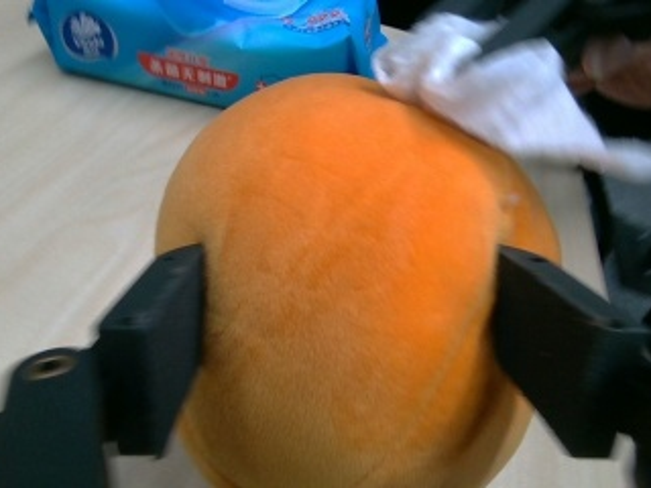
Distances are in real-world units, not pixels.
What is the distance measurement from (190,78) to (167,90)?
0.021 metres

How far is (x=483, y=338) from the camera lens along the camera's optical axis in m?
0.088

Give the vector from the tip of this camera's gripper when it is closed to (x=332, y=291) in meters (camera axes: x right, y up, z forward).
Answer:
(-0.004, -0.001, -0.034)

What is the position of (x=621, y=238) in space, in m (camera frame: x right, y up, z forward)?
(0.859, 0.015, 1.312)

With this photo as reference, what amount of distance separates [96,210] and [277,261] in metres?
0.163

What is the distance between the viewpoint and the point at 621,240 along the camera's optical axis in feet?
4.288

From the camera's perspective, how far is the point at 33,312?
16.8 cm

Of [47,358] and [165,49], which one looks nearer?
[47,358]

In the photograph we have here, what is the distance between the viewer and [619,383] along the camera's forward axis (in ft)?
0.221

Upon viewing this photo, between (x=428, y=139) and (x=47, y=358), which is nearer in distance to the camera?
(x=47, y=358)

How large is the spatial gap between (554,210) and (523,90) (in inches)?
7.50

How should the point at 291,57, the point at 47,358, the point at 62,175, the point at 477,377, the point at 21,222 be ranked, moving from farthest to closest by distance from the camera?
the point at 291,57 → the point at 62,175 → the point at 21,222 → the point at 477,377 → the point at 47,358

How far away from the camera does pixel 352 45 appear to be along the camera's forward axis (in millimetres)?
251

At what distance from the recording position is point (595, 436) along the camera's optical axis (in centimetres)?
7.0

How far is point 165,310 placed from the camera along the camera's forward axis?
0.068 metres

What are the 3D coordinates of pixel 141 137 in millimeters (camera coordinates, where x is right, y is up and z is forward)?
(-106, 62, 250)

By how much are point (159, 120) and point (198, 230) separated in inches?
7.89

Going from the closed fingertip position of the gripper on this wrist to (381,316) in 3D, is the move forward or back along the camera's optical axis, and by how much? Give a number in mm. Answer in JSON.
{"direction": "back", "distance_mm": 35}

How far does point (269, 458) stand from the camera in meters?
0.080

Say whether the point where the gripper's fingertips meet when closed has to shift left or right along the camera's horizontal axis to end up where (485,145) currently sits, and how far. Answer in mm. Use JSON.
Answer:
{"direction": "right", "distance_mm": 30}

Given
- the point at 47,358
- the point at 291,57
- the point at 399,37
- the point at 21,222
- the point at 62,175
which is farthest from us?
the point at 399,37

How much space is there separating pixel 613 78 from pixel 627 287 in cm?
119.9

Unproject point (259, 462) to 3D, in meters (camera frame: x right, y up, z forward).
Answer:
(-0.012, -0.040, 0.081)

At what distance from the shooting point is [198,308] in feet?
0.275

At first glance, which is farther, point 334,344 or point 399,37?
point 399,37

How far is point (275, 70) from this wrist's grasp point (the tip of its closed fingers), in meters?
0.179
